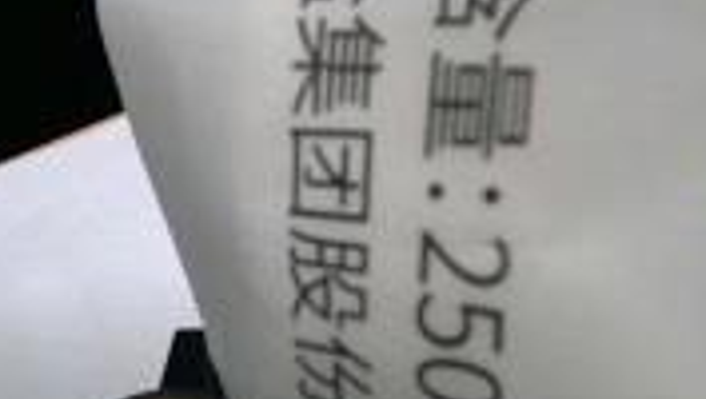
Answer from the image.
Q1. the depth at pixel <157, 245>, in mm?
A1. Roughly 323 millimetres

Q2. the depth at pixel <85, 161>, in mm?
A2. Roughly 375 millimetres

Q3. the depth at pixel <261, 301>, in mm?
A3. Roughly 73 millimetres

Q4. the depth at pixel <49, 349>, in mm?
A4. Roughly 285 millimetres

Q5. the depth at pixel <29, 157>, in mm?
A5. Roughly 386 millimetres

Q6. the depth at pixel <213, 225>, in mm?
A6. Roughly 74 millimetres

